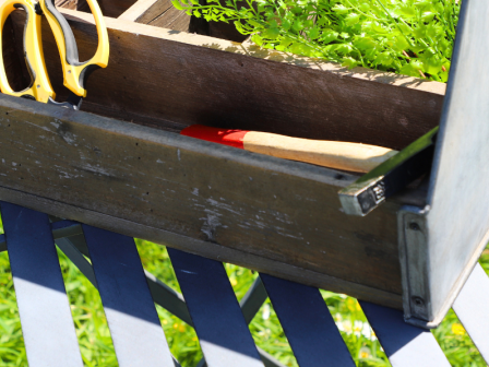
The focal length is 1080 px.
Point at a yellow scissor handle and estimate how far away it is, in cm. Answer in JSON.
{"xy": [67, 36], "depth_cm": 85.3}
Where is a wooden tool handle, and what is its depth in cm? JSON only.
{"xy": [299, 148], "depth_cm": 75.8}
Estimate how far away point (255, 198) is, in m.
0.73
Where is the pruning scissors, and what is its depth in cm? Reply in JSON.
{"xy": [62, 43], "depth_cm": 85.0}
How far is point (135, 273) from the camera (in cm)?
78.1
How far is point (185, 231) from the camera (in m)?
0.78
